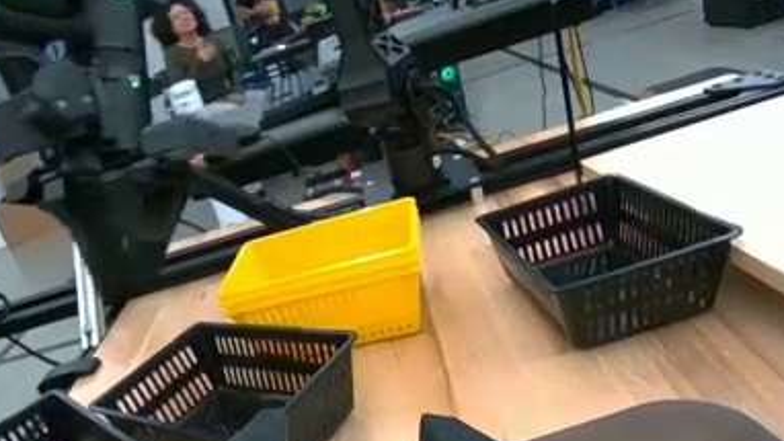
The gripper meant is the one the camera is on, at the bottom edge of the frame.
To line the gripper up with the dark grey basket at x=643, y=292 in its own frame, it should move 194 millimetres right and 66 millimetres down.
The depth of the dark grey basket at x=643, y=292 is 391 millimetres.
